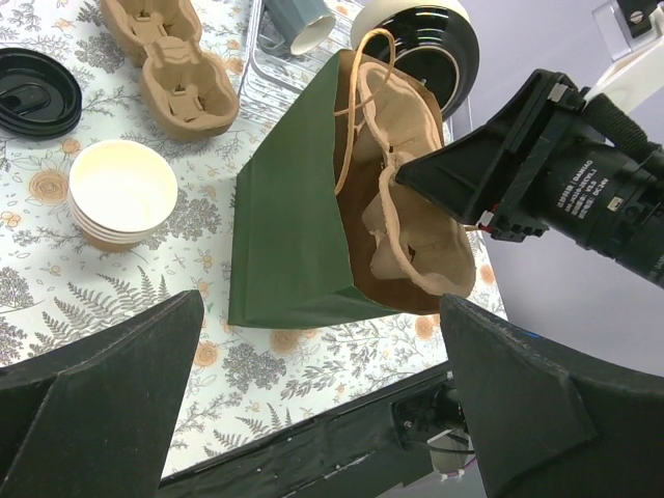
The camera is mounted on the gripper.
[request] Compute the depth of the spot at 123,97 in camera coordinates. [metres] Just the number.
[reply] 0.514
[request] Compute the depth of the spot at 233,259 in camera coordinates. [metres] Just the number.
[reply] 0.520
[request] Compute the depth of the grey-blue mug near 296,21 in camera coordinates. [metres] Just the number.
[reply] 0.586
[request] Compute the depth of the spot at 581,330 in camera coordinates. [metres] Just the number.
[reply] 0.741
